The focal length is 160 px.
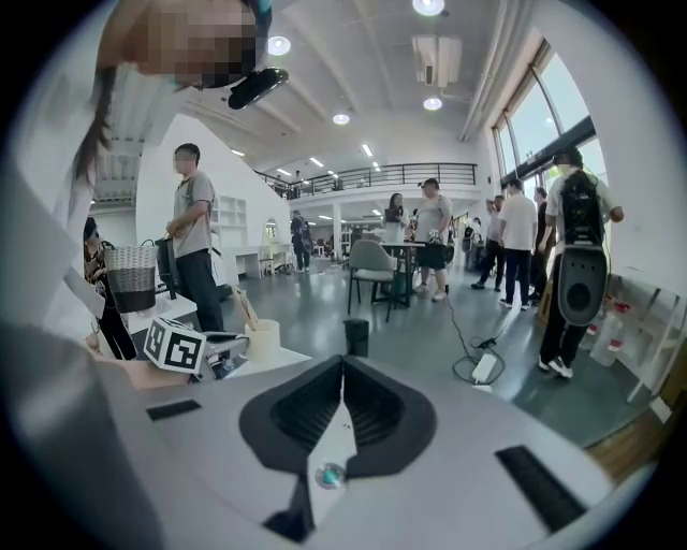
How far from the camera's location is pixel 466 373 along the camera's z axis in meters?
0.823

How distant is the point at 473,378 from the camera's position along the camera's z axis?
75.9 cm

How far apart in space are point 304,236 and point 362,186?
12.249 ft

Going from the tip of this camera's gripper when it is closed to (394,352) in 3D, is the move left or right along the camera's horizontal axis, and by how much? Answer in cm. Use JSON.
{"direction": "right", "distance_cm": 36.0}

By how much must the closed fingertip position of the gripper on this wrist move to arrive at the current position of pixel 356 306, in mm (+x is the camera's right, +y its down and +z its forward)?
(135, 315, 1862)

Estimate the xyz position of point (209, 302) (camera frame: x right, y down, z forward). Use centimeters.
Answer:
(-96.6, 18.1, 93.9)

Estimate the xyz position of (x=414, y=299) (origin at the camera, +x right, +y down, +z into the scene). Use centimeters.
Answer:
(94.6, 31.0, 213.3)

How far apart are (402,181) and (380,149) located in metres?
1.539

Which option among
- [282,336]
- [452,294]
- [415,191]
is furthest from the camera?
[415,191]

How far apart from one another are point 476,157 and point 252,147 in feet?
29.653

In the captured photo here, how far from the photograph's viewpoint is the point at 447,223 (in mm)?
1847

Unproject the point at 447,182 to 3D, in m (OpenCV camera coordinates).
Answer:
(3.619, -3.415, 4.799)

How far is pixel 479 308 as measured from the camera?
1.719m

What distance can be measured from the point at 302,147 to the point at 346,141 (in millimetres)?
2013

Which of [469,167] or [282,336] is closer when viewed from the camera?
[282,336]

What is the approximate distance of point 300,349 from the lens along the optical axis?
1.159 meters

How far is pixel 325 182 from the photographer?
643.6 cm

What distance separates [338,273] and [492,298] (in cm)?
316.1

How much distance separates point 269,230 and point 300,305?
3.107 metres

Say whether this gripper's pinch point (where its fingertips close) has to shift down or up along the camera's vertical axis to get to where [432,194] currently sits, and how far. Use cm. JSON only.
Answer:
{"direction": "up", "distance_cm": 119.3}

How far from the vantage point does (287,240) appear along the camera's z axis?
4952 mm

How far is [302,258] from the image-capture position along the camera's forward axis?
4074mm

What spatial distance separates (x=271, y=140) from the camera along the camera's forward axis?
17.809 feet

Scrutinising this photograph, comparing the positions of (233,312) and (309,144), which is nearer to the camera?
(233,312)

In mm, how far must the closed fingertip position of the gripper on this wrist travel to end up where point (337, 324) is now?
1494

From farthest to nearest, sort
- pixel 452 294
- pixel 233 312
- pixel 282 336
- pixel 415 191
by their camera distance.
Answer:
pixel 415 191
pixel 452 294
pixel 233 312
pixel 282 336

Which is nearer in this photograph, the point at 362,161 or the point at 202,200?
the point at 202,200
